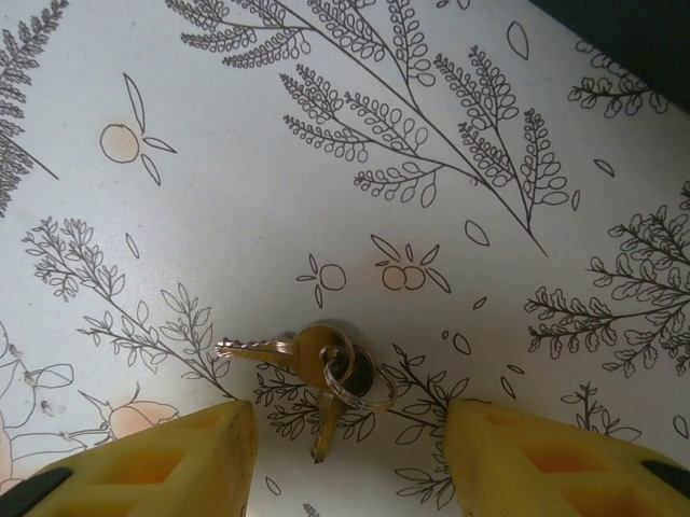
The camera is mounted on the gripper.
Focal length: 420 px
Prompt: Under 0.03 meters from my fingertips to the keys @ (325, 367)?
A. Yes
B. No
Response: A

